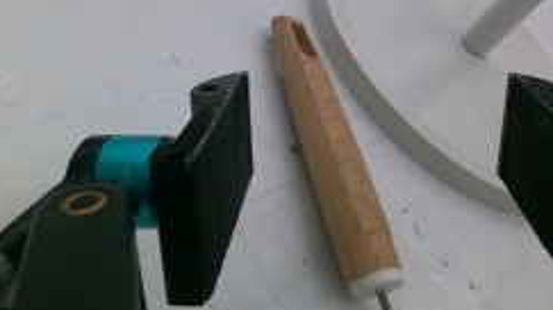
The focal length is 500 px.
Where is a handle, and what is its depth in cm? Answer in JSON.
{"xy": [356, 219], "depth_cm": 16.4}
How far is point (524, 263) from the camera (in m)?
0.219
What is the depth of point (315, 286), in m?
0.161
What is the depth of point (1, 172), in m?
0.135
